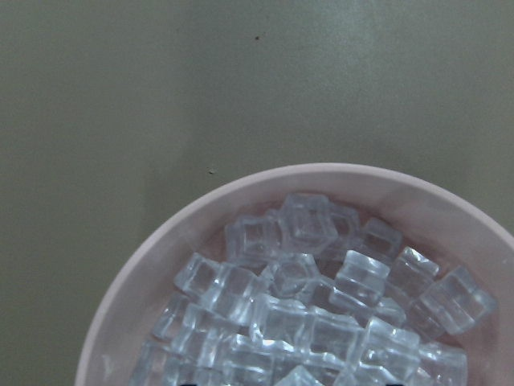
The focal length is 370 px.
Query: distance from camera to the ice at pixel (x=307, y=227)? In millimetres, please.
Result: 186 millimetres
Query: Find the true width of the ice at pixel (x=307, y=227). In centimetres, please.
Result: 2.8 centimetres
